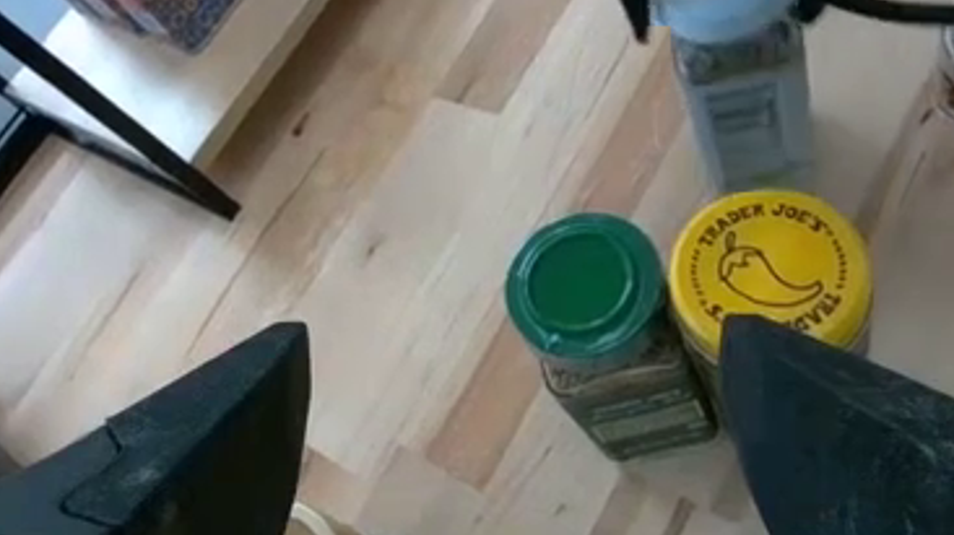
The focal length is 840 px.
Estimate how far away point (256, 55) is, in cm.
45.0
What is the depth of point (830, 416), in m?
0.08
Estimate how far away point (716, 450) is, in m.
0.30
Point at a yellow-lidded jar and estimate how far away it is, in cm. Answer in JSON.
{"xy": [770, 258], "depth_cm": 21.4}
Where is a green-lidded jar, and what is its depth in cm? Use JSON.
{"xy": [586, 276], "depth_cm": 23.5}
